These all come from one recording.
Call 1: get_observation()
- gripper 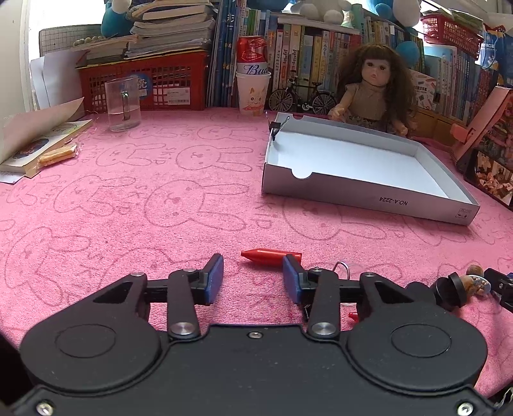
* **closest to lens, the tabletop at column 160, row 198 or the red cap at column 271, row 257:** the red cap
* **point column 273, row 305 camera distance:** 6 inches
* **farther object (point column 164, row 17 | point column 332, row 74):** point column 332, row 74
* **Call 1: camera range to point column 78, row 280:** 6 inches
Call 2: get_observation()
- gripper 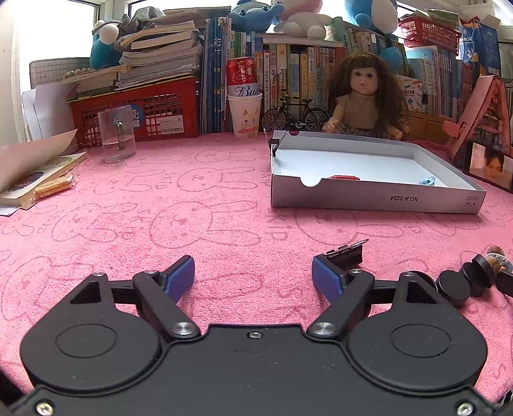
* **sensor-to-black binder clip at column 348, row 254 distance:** 6 inches
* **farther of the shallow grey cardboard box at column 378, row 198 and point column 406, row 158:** point column 406, row 158
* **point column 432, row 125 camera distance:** 21 inches
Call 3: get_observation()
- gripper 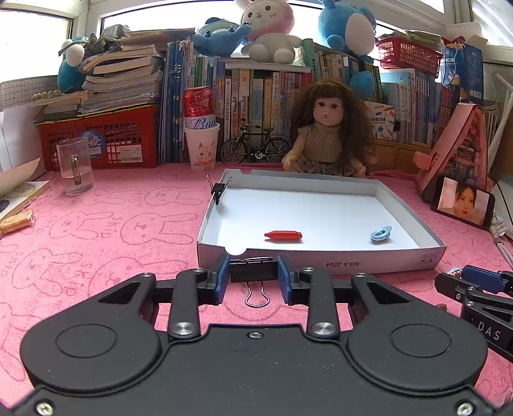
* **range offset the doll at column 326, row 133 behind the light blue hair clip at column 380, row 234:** 7 inches
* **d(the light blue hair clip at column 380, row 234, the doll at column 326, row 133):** 10 inches
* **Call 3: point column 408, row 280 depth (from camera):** 9 inches
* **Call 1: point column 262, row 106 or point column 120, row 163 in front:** point column 120, row 163
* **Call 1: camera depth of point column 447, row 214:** 9 inches
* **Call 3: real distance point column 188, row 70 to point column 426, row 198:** 24 inches
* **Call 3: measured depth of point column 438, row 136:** 23 inches
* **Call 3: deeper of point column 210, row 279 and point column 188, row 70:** point column 188, row 70
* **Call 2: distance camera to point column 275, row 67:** 21 inches
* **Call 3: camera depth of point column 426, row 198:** 17 inches
